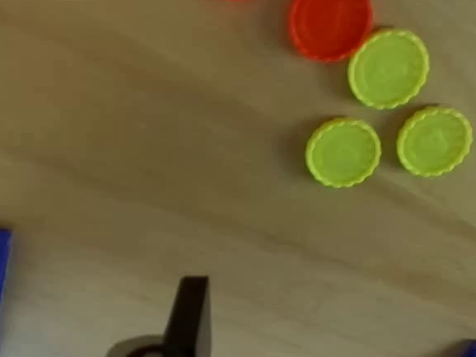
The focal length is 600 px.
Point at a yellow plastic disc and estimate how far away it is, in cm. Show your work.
Location: (391, 58)
Endpoints: (359, 99), (419, 39)
Apparent size = √((419 - 359)² + (99 - 39)²) = 85 px
Physical size ≈ 3.2 cm
Depth = focal length × physical size / apparent size = 600 × 3.2 / 85 = 22.6 cm
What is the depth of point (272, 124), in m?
0.254
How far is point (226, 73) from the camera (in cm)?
24.0
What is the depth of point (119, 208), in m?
0.274
